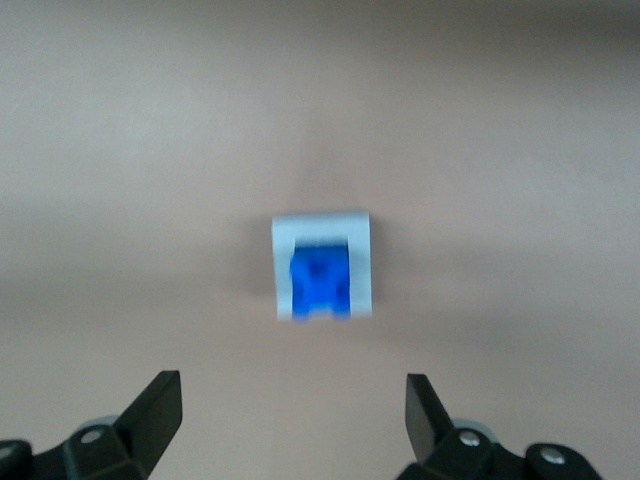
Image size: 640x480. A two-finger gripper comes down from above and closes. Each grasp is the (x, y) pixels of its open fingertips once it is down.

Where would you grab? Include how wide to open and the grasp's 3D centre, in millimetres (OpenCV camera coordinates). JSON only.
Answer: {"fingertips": [[271, 285], [373, 290]], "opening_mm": 89, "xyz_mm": [-2, 41, 338]}

